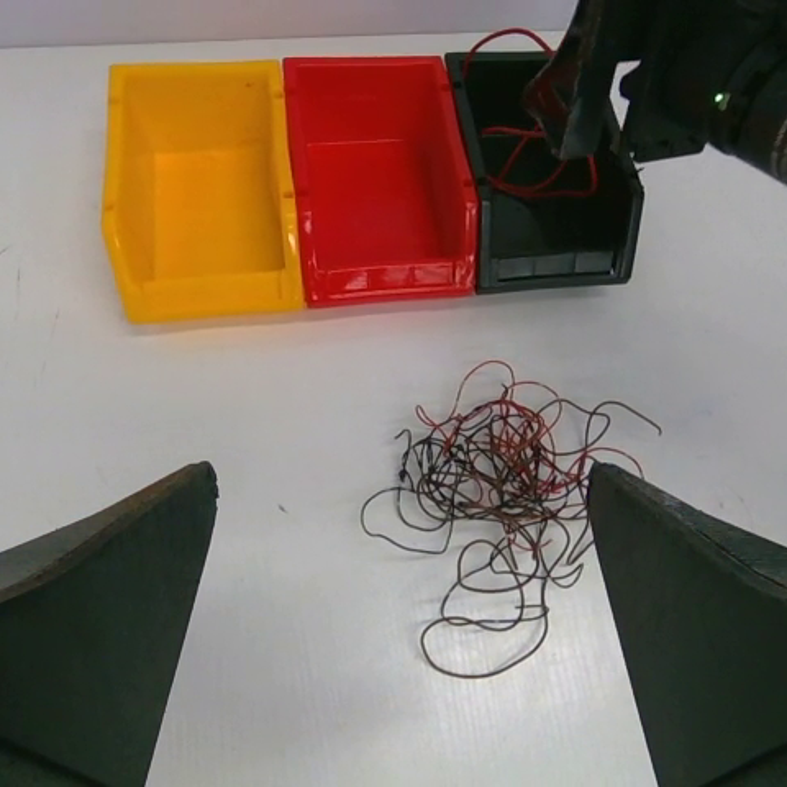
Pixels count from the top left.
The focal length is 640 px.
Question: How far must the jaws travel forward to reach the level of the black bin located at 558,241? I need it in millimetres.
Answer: Around 340 millimetres.

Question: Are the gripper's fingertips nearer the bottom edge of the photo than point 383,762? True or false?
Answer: False.

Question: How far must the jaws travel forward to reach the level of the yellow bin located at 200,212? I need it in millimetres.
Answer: Around 352 millimetres.

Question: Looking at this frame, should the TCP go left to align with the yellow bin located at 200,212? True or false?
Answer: True.

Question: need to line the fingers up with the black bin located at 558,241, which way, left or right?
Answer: Right.

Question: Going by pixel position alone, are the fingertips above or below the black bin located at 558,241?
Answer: Below.

